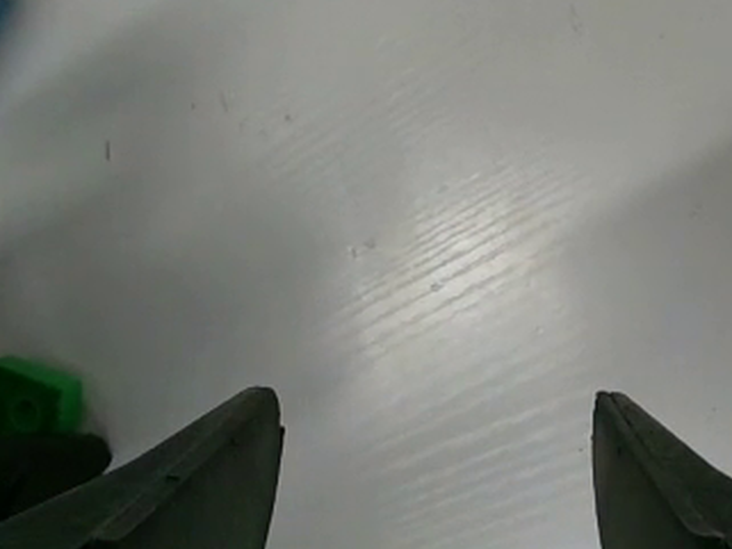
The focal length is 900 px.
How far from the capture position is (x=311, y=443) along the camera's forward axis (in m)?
0.299

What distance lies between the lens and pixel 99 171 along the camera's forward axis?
0.314m

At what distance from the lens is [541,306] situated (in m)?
0.264

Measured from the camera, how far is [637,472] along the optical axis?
0.344 feet

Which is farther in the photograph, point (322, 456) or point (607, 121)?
point (322, 456)

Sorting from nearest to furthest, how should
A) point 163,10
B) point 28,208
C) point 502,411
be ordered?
point 502,411 → point 163,10 → point 28,208

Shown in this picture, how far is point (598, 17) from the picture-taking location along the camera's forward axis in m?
0.246

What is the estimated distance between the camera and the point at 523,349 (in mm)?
268

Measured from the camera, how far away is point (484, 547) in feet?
0.924

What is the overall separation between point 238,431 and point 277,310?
0.172 m

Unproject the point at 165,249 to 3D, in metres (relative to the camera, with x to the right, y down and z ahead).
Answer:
(-0.066, -0.008, 0.309)

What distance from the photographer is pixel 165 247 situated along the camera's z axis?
12.14 inches

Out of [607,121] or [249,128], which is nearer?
[607,121]

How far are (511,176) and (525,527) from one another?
109mm

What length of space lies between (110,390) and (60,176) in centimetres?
7.6

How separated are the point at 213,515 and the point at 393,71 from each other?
0.183 m

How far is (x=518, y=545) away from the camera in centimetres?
27.7

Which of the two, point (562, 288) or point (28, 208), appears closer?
point (562, 288)

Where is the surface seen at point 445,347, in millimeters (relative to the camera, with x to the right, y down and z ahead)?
(25, 23, 277)

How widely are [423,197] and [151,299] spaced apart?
10.3cm

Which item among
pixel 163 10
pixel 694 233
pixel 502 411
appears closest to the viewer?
pixel 694 233

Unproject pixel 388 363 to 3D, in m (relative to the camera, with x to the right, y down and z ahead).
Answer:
(0.008, 0.028, 0.284)

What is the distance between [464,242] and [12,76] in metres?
0.168
